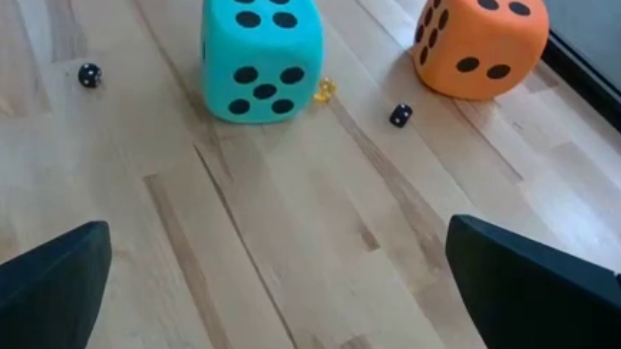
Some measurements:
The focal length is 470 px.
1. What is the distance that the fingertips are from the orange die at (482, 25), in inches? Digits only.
12.7
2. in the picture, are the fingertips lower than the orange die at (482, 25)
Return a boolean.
True
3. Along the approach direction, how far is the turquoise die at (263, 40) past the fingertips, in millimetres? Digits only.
212
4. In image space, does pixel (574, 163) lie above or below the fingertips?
Above
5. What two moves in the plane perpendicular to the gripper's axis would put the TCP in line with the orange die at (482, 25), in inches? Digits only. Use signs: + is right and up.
(6.6, 1.2)
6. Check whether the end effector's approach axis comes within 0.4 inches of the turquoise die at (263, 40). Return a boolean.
False
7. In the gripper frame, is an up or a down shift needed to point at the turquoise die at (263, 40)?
up
